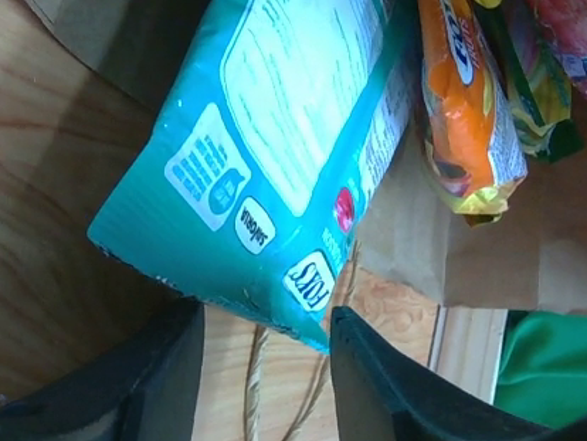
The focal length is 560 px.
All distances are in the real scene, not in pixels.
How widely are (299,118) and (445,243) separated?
0.811ft

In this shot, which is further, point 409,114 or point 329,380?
point 329,380

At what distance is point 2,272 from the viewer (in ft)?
0.318

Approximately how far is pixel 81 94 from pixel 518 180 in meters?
0.195

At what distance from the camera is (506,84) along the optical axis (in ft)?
0.787

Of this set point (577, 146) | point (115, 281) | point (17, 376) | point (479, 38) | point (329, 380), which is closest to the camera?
point (17, 376)

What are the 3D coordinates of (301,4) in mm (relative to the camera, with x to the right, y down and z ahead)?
(1, -44, 115)

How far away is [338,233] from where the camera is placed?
6.83 inches

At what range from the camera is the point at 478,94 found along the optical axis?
0.178 m

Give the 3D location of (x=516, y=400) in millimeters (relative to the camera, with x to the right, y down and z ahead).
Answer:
(221, 179, 549)

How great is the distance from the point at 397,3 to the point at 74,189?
0.107 metres

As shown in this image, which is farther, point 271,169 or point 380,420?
point 271,169

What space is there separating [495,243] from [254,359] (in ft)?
0.689

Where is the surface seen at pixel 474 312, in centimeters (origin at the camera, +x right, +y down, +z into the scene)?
(15.0, 7.7, 46.4)

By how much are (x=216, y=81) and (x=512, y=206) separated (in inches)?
11.45

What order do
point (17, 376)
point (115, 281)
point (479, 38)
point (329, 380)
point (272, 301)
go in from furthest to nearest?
point (329, 380) → point (479, 38) → point (272, 301) → point (115, 281) → point (17, 376)

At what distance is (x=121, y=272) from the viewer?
0.124 m

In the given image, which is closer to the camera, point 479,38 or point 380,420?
point 380,420

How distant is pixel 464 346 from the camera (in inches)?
18.06

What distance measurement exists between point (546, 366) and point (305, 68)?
41.8 centimetres

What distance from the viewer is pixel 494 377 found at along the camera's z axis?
0.444 meters

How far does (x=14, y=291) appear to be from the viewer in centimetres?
10.0

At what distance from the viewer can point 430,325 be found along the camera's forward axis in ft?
1.480
